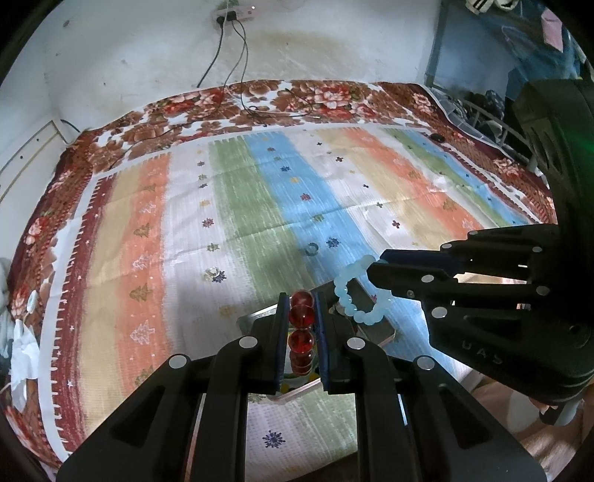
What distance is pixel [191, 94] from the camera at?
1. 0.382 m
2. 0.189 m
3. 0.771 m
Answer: 3. 0.771 m
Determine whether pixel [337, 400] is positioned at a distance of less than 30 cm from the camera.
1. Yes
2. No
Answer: 1. Yes
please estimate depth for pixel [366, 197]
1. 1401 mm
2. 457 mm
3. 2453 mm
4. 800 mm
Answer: 2. 457 mm
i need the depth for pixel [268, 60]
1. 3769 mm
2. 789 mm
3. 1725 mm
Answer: 2. 789 mm
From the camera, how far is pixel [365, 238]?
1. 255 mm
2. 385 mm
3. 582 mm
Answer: 2. 385 mm
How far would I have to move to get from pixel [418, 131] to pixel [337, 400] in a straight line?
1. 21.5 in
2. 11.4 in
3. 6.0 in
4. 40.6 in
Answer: 4. 40.6 in
